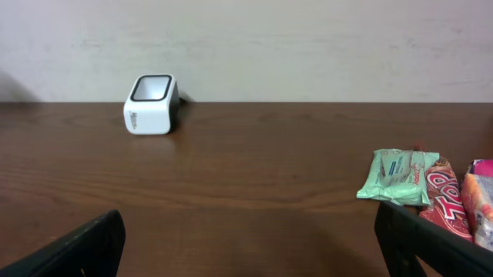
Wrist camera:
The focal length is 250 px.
how far the teal packet from gripper fingers
(in centimetres) Digits only.
29.9
